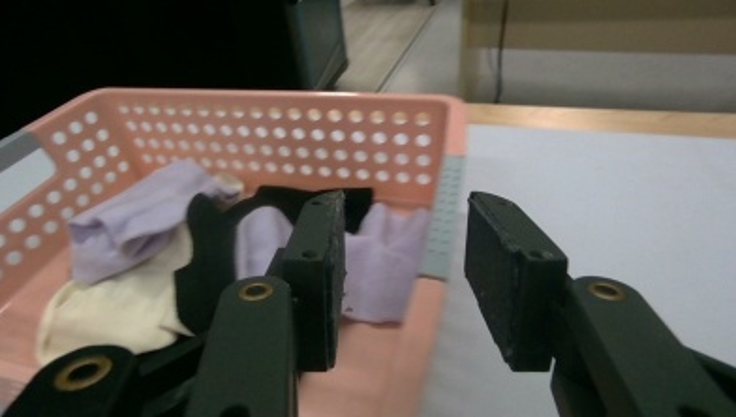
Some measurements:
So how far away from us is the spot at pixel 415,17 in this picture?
Close to 271.2 centimeters.

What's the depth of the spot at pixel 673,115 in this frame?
38.8 centimeters from the camera.

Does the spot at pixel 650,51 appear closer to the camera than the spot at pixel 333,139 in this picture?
no

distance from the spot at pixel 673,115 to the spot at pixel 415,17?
261.1 centimeters or so.

